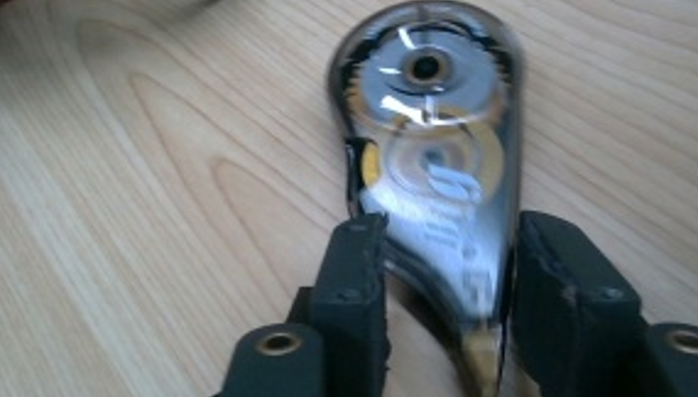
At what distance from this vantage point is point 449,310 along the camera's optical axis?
0.317 ft

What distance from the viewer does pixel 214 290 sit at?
12.5 centimetres

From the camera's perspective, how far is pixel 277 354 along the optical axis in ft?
0.22

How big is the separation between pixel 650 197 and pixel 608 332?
64 mm

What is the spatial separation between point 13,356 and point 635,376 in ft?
0.42

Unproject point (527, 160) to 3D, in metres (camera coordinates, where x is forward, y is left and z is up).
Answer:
(0.128, -0.044, 0.009)

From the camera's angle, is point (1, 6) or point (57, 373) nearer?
point (57, 373)

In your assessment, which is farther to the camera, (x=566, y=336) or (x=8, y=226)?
(x=8, y=226)

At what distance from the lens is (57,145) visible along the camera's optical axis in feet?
0.53

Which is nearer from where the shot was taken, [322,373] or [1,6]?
[322,373]

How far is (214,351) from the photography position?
117mm

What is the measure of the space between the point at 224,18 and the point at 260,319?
0.354 ft

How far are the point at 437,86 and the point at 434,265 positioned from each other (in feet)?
0.14

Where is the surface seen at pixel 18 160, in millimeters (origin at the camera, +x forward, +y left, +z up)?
(161, 92, 10)

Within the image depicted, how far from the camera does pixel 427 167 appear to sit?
4.04 inches

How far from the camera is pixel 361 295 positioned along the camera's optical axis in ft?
0.23

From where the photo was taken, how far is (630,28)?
146mm

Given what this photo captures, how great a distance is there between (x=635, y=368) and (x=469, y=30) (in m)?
0.09

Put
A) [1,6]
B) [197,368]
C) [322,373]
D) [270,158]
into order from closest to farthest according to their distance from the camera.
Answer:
[322,373] < [197,368] < [270,158] < [1,6]

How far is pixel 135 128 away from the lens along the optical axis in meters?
0.16

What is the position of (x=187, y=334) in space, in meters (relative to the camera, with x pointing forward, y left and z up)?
(0.120, 0.035, -0.030)

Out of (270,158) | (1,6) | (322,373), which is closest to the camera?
(322,373)

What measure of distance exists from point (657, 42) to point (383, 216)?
103 millimetres
